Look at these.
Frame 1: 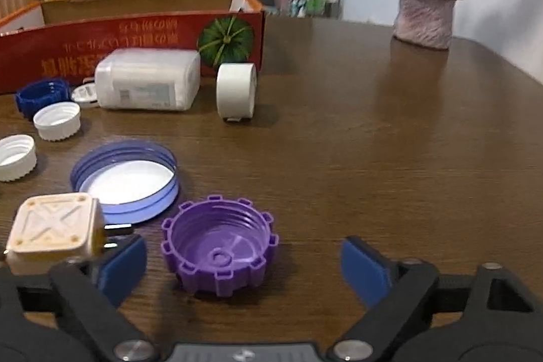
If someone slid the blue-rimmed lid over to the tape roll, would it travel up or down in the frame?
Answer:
up
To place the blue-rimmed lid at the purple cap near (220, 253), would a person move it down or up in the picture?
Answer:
down
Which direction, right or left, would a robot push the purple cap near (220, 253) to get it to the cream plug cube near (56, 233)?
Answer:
left
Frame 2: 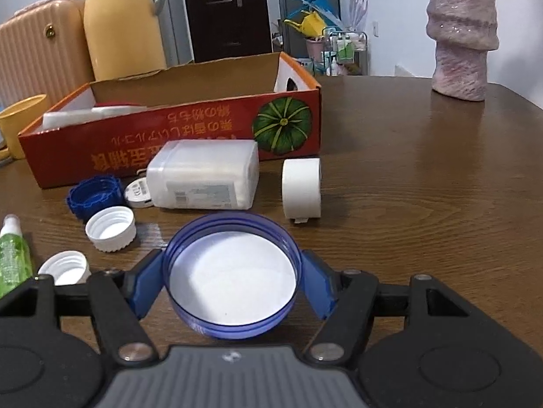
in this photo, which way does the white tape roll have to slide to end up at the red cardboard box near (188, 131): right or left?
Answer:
left
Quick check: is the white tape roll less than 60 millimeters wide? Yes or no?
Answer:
yes
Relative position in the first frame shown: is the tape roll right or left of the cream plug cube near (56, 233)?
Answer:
right
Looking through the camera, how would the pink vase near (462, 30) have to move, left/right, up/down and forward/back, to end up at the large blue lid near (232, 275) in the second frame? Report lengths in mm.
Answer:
left 360 millimeters; down 276 millimeters; back 241 millimeters
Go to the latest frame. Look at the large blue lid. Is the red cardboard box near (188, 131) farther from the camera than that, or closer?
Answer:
farther
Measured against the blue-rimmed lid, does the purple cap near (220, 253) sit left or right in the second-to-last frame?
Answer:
right
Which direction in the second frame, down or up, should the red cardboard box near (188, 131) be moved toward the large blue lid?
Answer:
down
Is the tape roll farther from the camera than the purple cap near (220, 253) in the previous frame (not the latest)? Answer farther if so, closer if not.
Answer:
farther
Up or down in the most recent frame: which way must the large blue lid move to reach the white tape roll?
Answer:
up
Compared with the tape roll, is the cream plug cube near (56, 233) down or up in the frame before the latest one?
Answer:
down
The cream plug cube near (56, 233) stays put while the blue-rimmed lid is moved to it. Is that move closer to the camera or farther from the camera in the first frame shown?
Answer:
closer
